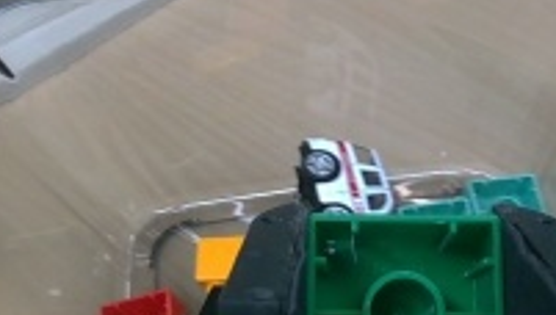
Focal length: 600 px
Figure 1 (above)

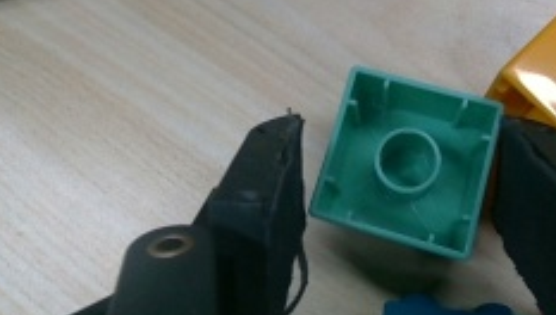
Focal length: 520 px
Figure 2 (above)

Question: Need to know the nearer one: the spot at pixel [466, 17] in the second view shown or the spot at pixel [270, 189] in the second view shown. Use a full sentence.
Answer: Of the spot at pixel [466, 17] in the second view shown and the spot at pixel [270, 189] in the second view shown, the lower depth value goes to the spot at pixel [270, 189] in the second view shown.

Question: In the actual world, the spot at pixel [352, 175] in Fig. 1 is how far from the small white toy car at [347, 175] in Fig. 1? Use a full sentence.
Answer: The segment joining the spot at pixel [352, 175] in Fig. 1 and the small white toy car at [347, 175] in Fig. 1 has a length of 3 millimetres.

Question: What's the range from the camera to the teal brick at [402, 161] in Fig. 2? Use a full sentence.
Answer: The distance between the lens and the teal brick at [402, 161] in Fig. 2 is 96 millimetres.

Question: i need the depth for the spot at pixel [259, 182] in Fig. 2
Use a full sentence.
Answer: Along the camera's viewing axis, the spot at pixel [259, 182] in Fig. 2 is 77 millimetres out.

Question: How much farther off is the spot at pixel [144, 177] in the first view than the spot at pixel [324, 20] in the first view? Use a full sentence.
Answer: Along the optical axis, the spot at pixel [144, 177] in the first view is offset behind the spot at pixel [324, 20] in the first view by 73 millimetres.

